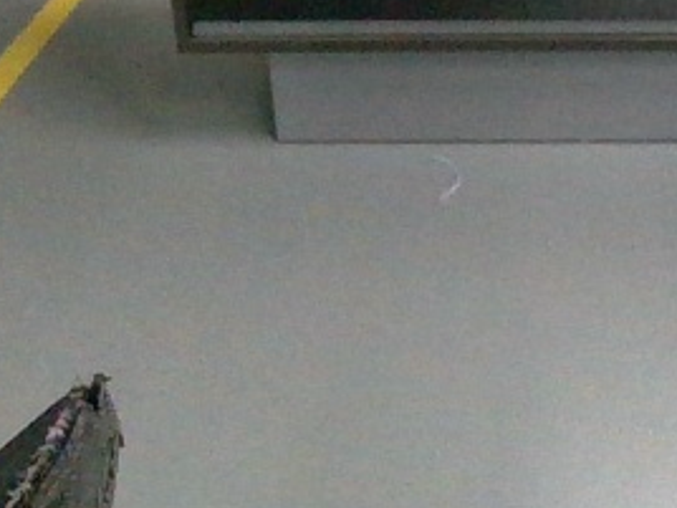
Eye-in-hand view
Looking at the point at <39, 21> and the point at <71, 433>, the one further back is the point at <39, 21>.
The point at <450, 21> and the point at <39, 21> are 826 mm apart.
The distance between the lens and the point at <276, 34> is 1179 mm.
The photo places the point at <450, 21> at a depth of 1146 mm.
